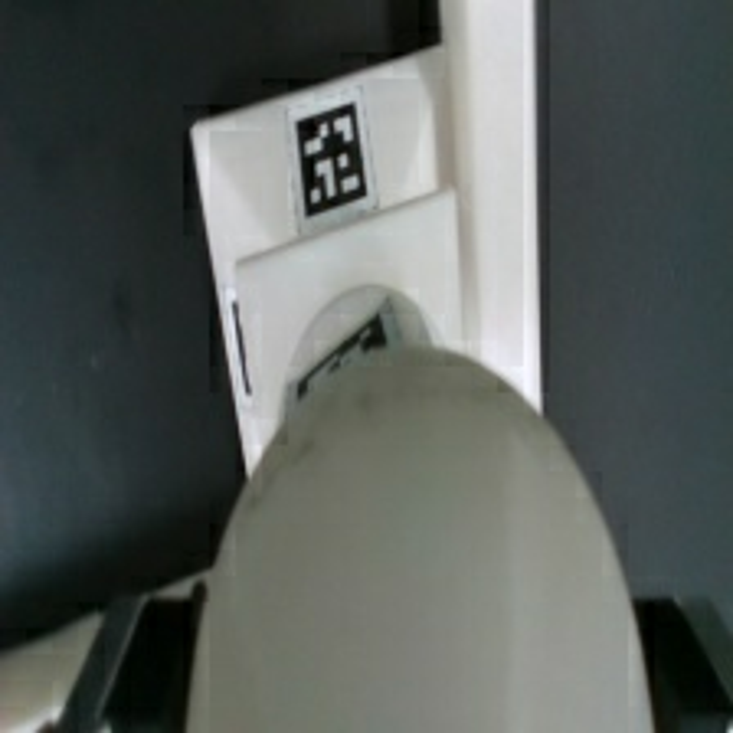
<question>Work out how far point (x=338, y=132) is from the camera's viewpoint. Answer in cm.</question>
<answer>roughly 17.1 centimetres</answer>
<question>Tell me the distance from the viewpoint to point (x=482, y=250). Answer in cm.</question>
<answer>roughly 16.7 centimetres</answer>
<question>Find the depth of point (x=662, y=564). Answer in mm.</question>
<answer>roughly 241 millimetres</answer>
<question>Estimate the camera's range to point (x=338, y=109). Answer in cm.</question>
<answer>roughly 17.1 centimetres</answer>
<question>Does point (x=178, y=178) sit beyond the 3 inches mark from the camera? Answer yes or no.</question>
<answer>yes</answer>
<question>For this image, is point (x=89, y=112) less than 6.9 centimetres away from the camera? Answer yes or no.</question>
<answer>no</answer>
